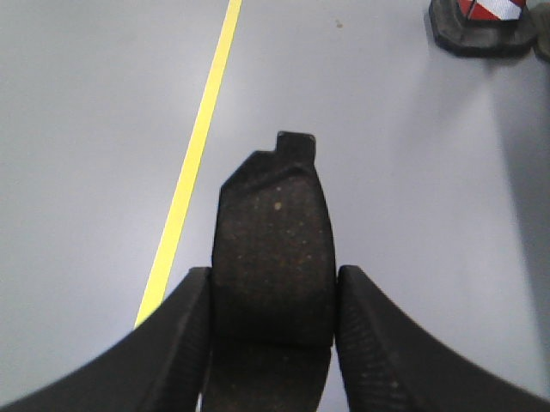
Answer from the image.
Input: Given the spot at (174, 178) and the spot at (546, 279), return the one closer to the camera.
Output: spot at (546, 279)
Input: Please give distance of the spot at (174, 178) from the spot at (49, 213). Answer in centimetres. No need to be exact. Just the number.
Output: 37
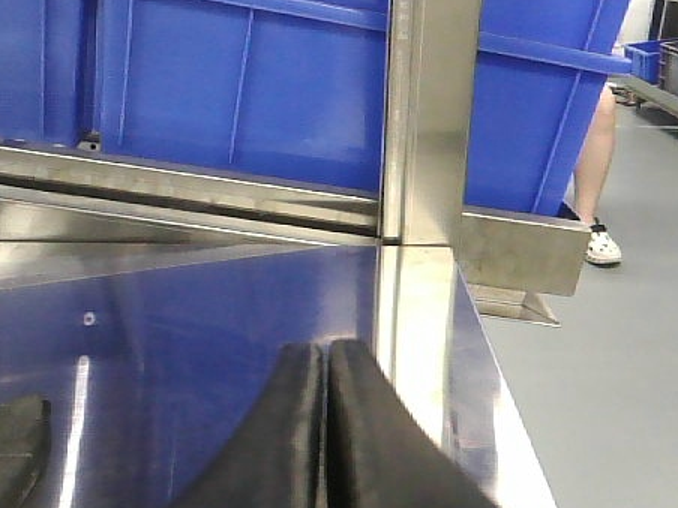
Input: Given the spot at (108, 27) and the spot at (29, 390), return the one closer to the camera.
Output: spot at (29, 390)
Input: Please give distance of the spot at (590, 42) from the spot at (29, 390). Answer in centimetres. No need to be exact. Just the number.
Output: 55
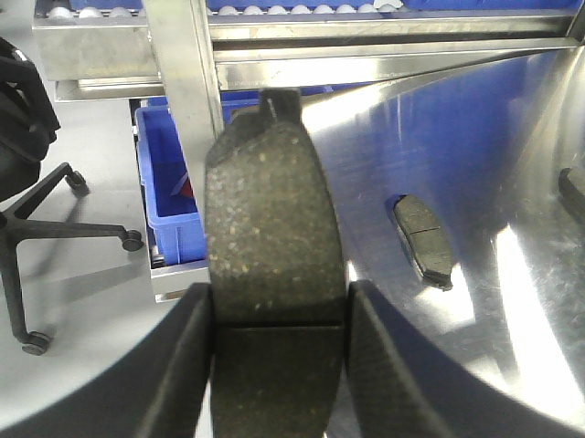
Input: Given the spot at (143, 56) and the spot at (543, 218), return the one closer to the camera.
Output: spot at (543, 218)
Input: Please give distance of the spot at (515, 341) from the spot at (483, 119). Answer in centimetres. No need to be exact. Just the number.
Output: 30
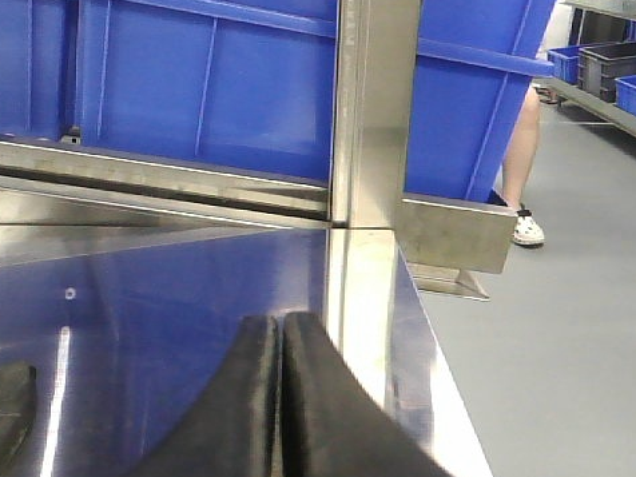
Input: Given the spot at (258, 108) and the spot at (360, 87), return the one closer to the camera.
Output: spot at (360, 87)
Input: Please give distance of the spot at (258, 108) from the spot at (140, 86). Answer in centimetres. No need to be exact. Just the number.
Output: 12
